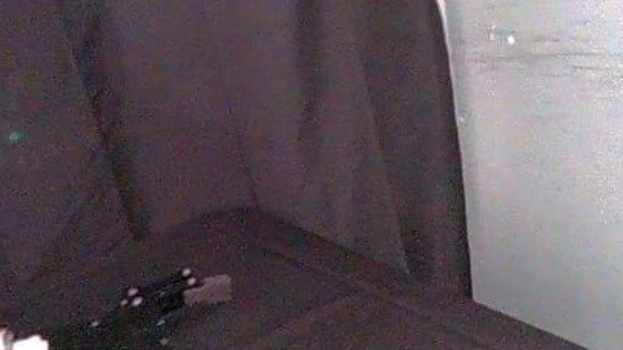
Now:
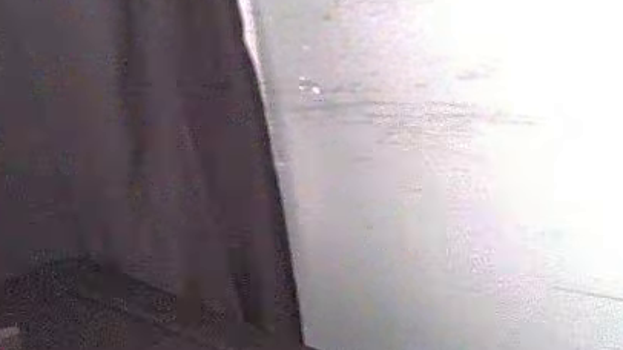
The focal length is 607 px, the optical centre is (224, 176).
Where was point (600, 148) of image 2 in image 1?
out of view
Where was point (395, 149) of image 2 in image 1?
[604, 106]
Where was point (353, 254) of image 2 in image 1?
[539, 217]
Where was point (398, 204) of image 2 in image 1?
[601, 167]
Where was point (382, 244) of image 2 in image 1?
[577, 210]
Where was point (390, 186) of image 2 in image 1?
[594, 147]
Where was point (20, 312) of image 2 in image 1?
[198, 254]
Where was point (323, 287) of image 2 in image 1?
[498, 251]
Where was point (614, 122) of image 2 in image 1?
out of view
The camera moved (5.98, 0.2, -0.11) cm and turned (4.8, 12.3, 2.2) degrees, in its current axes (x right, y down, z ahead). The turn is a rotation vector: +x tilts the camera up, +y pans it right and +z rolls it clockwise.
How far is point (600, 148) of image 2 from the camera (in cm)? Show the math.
Match in image 1: out of view, so can't triangulate
Estimated depth: about 60.6 cm
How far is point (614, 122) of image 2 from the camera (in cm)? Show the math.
Match in image 1: out of view, so can't triangulate
Estimated depth: about 59.1 cm
